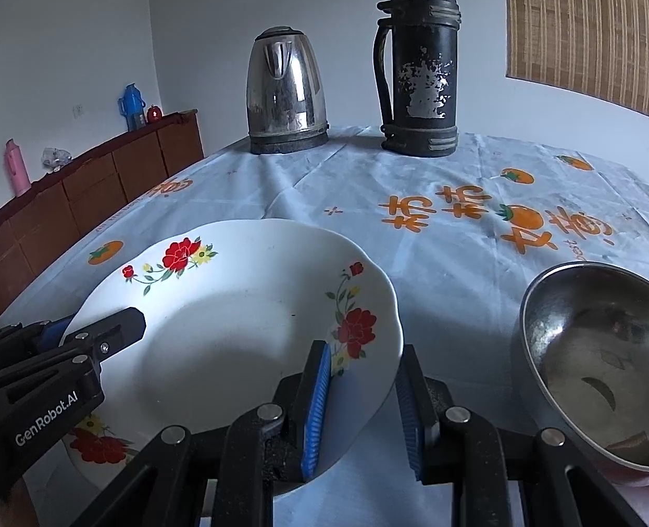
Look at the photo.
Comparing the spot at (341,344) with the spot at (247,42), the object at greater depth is the spot at (247,42).
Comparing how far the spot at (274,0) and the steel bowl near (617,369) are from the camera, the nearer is the steel bowl near (617,369).
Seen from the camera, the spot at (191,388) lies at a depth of 14 cm.
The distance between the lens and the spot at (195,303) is 18 cm.
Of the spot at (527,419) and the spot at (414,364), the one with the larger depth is the spot at (527,419).
